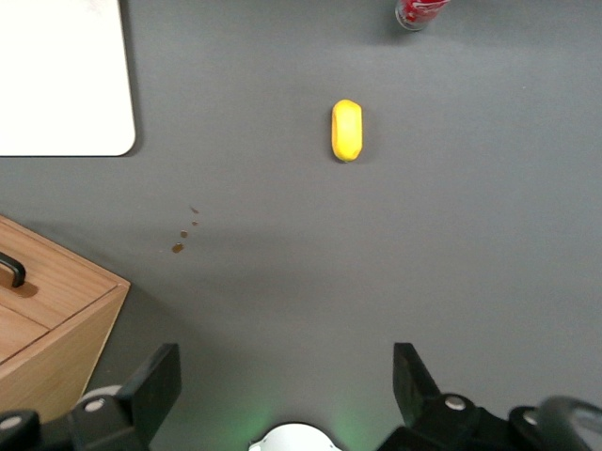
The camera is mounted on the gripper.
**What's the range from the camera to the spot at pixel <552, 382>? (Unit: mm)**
617mm

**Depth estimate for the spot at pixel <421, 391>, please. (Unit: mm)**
105mm

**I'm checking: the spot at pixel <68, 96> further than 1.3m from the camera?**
no

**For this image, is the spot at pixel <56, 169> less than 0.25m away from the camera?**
no

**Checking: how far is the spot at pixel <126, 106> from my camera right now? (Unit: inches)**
21.1in

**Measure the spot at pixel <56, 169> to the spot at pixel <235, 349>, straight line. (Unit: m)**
0.418m

